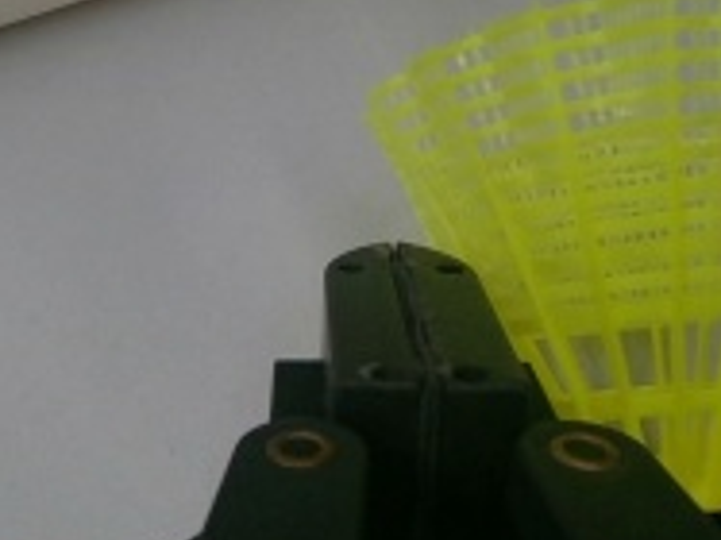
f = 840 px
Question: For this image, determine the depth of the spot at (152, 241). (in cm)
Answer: The camera is 14.7 cm from the spot at (152, 241).

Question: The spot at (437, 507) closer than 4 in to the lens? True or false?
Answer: True

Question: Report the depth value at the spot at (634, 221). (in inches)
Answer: I'd estimate 3.9 in.

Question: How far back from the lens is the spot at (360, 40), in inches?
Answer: Roughly 6.3 in from the viewpoint.

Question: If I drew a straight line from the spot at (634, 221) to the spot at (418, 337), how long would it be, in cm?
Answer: The distance is about 3.2 cm.

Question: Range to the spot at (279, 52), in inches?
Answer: It's roughly 6.3 in from the lens.

